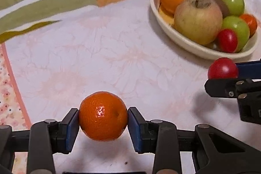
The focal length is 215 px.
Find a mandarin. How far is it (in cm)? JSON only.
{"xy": [103, 116], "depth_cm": 13.6}
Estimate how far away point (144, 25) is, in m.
0.327
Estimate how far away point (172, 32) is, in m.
0.275
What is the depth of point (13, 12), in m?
0.604
